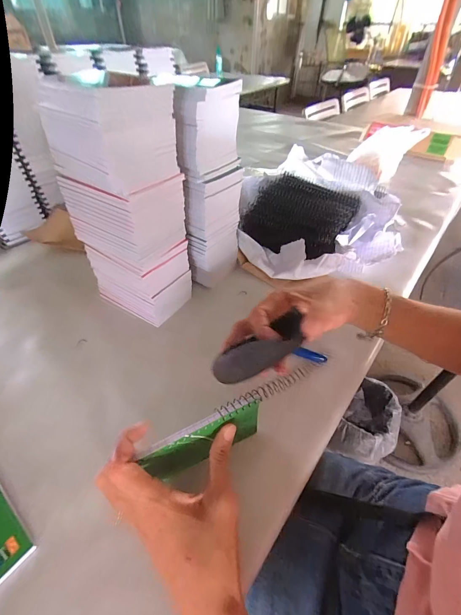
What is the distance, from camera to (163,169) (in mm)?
313

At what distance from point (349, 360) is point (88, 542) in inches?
13.18

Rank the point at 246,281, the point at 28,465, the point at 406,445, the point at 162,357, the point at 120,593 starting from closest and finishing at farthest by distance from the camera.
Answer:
the point at 120,593, the point at 28,465, the point at 162,357, the point at 246,281, the point at 406,445

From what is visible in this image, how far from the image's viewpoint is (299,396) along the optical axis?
35.4 centimetres

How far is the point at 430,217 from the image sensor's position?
651mm

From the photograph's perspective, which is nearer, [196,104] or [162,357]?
[196,104]

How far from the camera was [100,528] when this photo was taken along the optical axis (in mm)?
248

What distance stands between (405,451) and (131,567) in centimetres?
111.2

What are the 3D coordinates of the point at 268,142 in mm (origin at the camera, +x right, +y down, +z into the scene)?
(127, -548, 959)

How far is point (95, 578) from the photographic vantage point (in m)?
0.23

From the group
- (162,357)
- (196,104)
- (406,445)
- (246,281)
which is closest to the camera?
(196,104)

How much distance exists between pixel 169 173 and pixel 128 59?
17.79 inches

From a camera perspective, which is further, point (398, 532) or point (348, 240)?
point (348, 240)

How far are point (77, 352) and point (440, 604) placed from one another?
432 mm

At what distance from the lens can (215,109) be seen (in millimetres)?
335

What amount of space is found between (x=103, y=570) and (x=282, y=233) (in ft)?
1.49

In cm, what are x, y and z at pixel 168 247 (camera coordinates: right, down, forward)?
(-8.2, -7.9, 38.0)

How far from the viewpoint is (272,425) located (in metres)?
0.33

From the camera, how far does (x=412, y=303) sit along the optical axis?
33.6 cm

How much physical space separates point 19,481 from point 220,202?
1.277 ft

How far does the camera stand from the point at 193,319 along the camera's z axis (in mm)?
436

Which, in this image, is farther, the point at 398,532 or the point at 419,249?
the point at 419,249

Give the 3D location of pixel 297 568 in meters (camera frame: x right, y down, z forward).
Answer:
(0.086, 0.337, 0.372)
